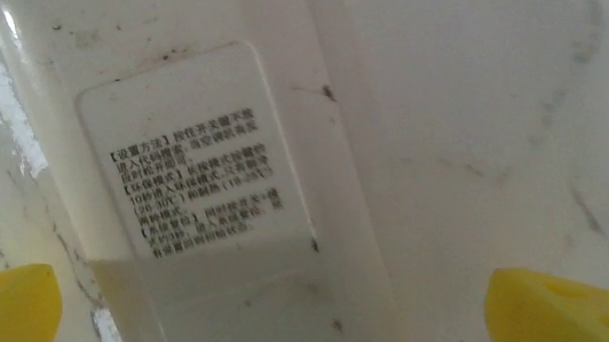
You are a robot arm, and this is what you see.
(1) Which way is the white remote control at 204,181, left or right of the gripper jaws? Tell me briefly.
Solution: To reach the white remote control at 204,181, the hand has to go left.
